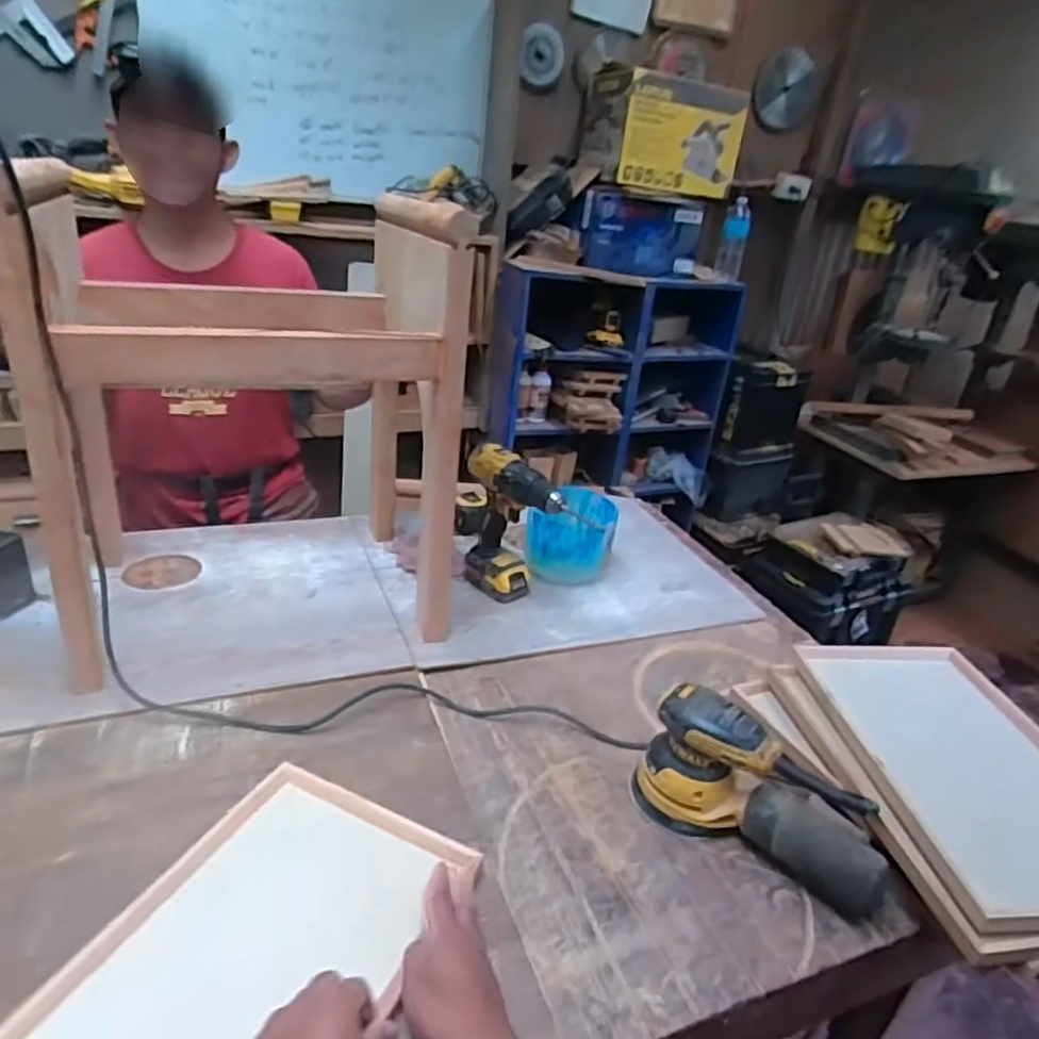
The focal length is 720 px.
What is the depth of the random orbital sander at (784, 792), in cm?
76.6
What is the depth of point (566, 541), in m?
1.18
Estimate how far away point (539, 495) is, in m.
1.06
